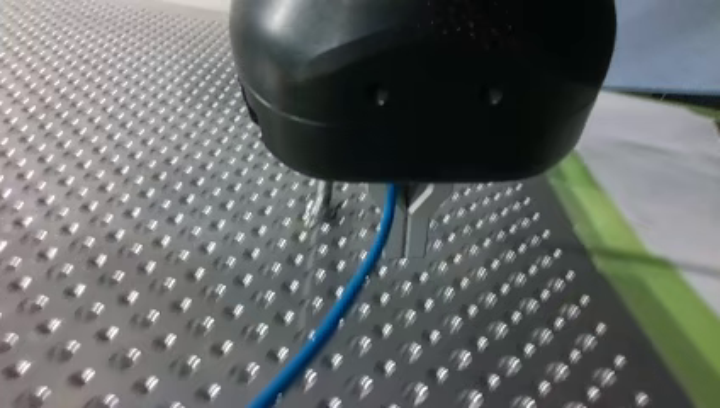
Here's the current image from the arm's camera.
Measured from the camera, the surface at column 635, row 283 is 27.5 cm away.
Of the surface at column 155, row 291 and the surface at column 221, row 378, the camera is closer to the surface at column 221, row 378.
The range from the camera to the surface at column 416, row 294 is 23.3 cm.
The depth of the surface at column 112, row 160 is 29.2 cm.
The surface at column 221, row 378 and the surface at column 112, row 160 sit about 17.4 cm from each other.
